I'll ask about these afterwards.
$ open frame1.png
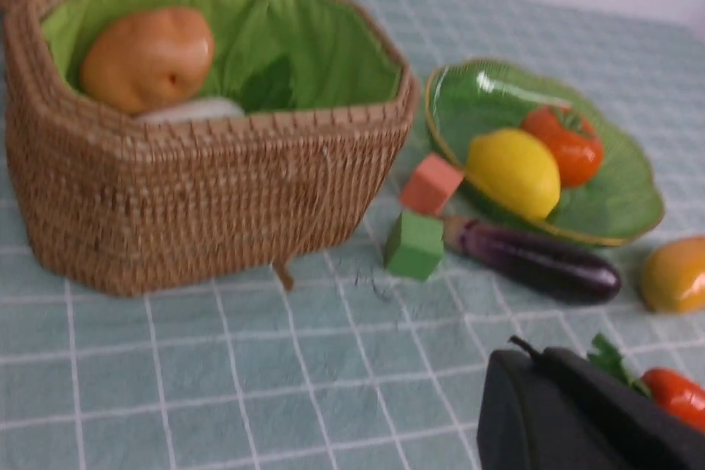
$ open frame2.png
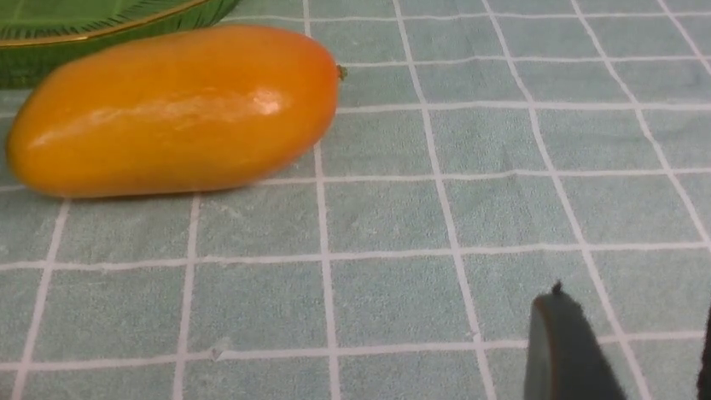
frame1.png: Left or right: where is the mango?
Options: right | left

right

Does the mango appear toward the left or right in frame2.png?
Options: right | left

left

